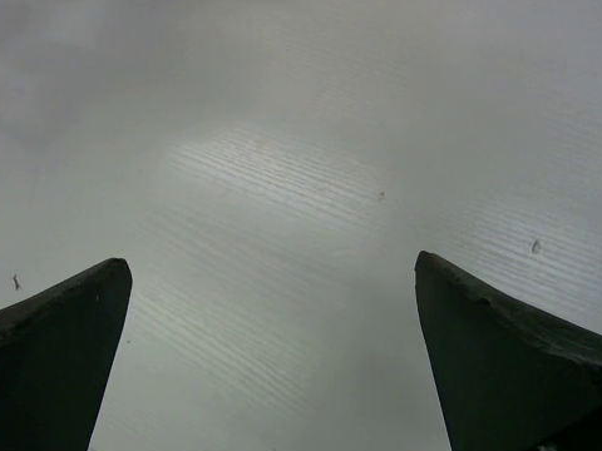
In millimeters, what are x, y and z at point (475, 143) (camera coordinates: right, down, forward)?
(104, -49, 295)

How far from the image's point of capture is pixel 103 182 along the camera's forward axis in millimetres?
372

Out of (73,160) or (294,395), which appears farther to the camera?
(73,160)

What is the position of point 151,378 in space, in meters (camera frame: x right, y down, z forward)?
(-0.102, 0.104, 0.339)

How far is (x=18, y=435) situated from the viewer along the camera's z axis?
89 mm

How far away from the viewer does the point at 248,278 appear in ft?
1.072

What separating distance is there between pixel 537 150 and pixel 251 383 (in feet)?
0.729

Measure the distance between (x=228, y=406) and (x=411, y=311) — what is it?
132 mm

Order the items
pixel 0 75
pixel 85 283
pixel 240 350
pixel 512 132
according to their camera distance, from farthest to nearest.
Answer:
pixel 0 75
pixel 240 350
pixel 512 132
pixel 85 283

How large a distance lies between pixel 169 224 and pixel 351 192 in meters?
0.131

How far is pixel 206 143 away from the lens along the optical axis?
0.349 meters

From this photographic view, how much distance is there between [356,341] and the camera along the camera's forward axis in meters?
0.301

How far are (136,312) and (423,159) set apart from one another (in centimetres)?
22.1

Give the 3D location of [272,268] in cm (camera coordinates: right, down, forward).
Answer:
(-1.8, 2.8, 32.3)

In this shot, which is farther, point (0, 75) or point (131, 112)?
point (0, 75)

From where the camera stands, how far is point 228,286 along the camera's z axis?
1.083 feet

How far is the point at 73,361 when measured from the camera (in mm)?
111

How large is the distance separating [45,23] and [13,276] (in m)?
0.216

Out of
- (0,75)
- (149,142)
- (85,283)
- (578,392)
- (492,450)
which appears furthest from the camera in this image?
(0,75)

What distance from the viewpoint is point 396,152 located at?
0.308 metres

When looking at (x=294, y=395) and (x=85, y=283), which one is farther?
(x=294, y=395)

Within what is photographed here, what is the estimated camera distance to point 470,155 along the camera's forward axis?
0.967ft

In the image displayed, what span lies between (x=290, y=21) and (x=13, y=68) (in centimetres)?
25.4
